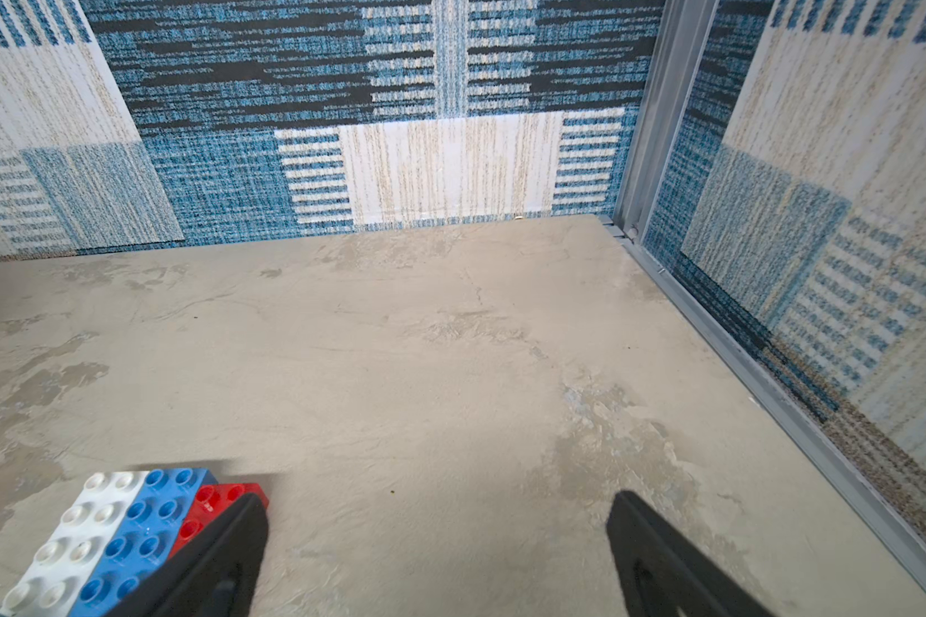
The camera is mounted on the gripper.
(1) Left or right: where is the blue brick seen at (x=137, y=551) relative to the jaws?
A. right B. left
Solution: B
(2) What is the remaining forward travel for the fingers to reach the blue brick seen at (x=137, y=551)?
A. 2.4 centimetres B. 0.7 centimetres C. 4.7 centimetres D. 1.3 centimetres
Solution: C
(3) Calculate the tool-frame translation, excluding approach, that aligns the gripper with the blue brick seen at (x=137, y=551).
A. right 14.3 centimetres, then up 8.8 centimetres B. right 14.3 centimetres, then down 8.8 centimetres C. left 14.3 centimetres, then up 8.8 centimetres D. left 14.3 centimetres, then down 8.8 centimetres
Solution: D
